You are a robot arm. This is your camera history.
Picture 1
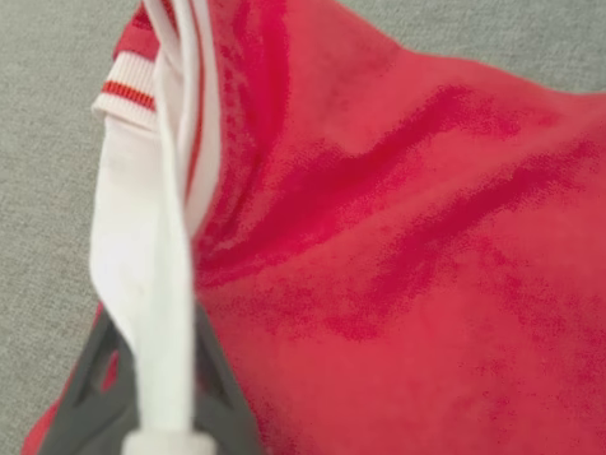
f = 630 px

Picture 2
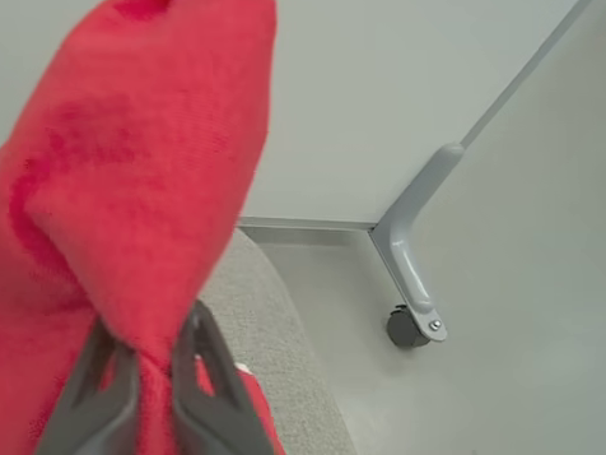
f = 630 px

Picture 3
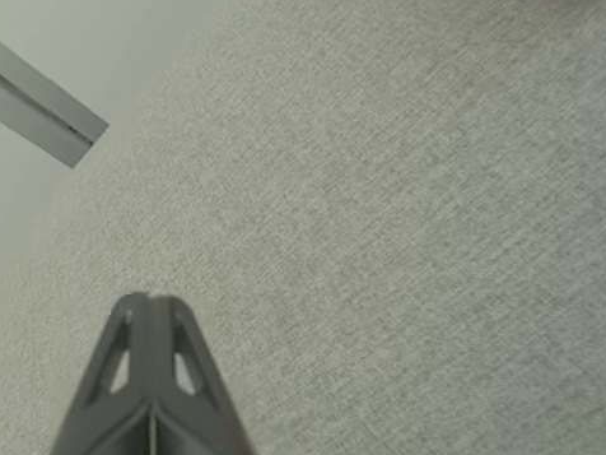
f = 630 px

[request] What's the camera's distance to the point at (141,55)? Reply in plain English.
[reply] The estimated depth of the point at (141,55) from the camera is 0.701 m.
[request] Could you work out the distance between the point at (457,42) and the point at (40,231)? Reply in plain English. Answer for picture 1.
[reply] The 3D distance between the point at (457,42) and the point at (40,231) comes to 0.165 m.
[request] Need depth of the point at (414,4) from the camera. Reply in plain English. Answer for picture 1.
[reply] The estimated depth of the point at (414,4) from the camera is 0.257 m.
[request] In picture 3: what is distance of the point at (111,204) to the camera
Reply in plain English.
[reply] Along the camera's viewing axis, the point at (111,204) is 0.335 m out.
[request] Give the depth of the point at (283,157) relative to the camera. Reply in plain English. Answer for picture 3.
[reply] From the lens, the point at (283,157) is about 0.254 m away.
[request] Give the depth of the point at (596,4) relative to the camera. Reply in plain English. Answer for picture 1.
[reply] Relative to the camera, the point at (596,4) sits at a depth of 0.233 m.
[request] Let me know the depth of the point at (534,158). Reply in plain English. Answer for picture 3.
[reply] In camera coordinates, the point at (534,158) has a depth of 0.189 m.
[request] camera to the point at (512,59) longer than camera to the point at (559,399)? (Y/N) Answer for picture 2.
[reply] N.
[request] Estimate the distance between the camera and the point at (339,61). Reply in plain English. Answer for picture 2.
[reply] Relative to the camera, the point at (339,61) sits at a depth of 0.729 m.
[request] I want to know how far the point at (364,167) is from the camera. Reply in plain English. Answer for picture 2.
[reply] The estimated depth of the point at (364,167) from the camera is 0.884 m.
